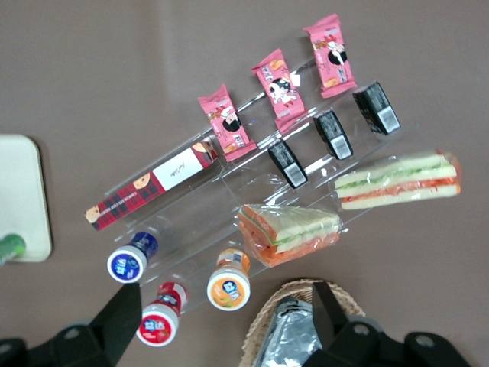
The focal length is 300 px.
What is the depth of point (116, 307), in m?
0.12
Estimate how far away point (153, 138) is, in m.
0.57
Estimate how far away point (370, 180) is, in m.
0.38
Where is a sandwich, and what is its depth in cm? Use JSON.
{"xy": [422, 176], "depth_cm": 33.1}
